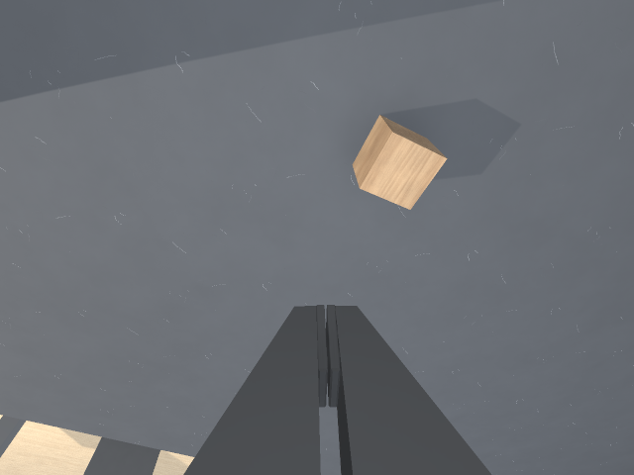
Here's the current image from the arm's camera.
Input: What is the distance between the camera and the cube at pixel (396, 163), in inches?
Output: 10.2
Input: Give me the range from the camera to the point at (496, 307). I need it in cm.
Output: 44.4
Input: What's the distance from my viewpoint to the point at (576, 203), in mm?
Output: 347
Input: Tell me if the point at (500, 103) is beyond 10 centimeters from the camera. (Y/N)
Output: Y.
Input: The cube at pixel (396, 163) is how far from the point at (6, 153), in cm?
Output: 36.9
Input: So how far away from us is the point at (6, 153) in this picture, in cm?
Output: 30.0
